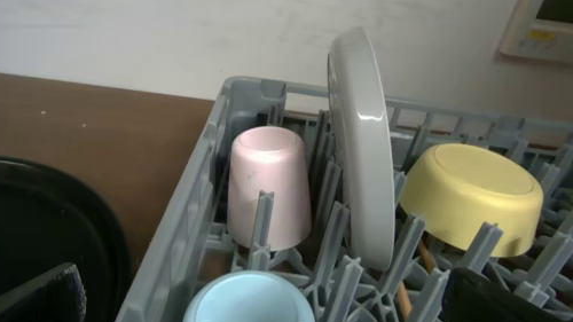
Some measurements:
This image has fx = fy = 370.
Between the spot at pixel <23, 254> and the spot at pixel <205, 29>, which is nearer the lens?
spot at pixel <23, 254>
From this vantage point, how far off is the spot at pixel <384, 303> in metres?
0.297
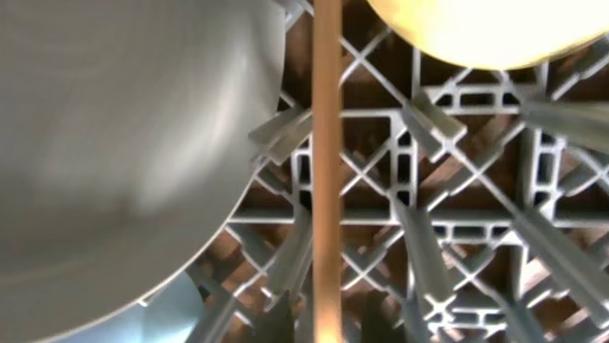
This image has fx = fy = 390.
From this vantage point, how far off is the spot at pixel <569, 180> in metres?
0.174
